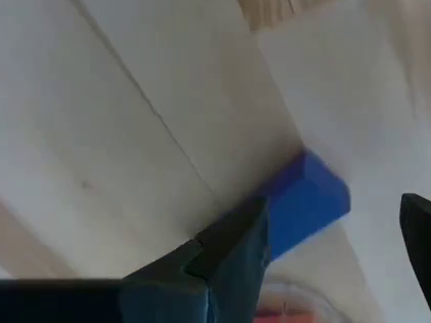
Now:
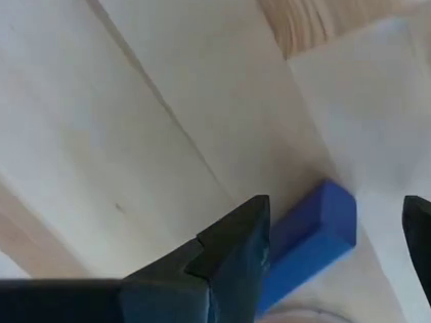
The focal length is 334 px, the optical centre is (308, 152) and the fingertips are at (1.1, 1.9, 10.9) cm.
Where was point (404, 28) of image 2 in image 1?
[366, 3]
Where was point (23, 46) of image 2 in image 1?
out of view
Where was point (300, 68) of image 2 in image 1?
[267, 41]
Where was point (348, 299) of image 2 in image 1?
[316, 272]
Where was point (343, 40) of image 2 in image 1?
[309, 14]
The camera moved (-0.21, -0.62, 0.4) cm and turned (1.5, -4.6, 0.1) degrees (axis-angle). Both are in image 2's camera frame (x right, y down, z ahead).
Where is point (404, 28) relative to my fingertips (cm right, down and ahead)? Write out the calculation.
Match in image 1: (366, 3)
Lens distortion: small
Corrected for the turn = (366, 3) rotated by (-1.5, 4.6, -0.1) degrees = (393, 11)
Shift in y = 11 - 28 = -17 px
Pixels from centre = 11 - 152 = -141 px
Depth = (focal length × move down - pixels from centre × move ahead) / shift = (334 × (-0.62) - (-141) × 0.4) / (-17) = (-207.08 - (-56.4)) / (-17) = -150.68 / (-17) = 8.9 cm
Right of the camera = (x - centre x) × depth / focal length = (404 - 308) × 8.9 / 334 = 2.6 cm
Down from the camera = (y - centre y) × depth / focal length = (28 - 152) × 8.9 / 334 = -3.3 cm
Offset = (right, down, depth) - fingertips = (2.6, -3.3, 8.9) - (1.1, 1.9, 10.9) = (1.5, -5.2, -2.0) cm
Is that point where the fingertips would close? no
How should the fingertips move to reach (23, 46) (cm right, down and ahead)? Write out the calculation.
Match in image 1: out of view, so can't triangulate
Depth by eye ≈ 10.7 cm
Right of the camera ≈ -9.3 cm
Down from the camera ≈ -3.4 cm
Offset = (right, down, depth) - fingertips = (-9.3, -3.4, 10.7) - (1.1, 1.9, 10.9) = (-10.4, -5.3, -0.2) cm
Is that point where the fingertips would close? no
